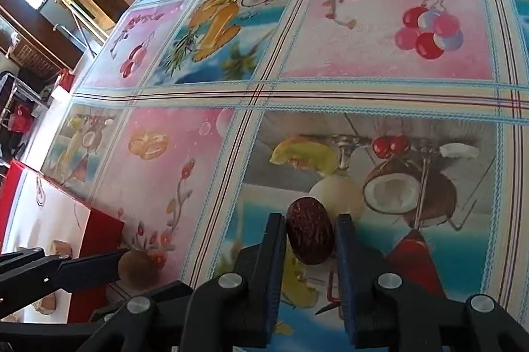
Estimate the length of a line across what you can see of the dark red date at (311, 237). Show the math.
Real span ≈ 2.8 cm
Opposite edges: (301, 197), (319, 263)
Apparent span = √((319 − 301)² + (263 − 197)²) = 68 px
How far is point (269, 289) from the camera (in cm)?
7.6
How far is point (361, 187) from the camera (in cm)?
12.7
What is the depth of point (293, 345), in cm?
10.6
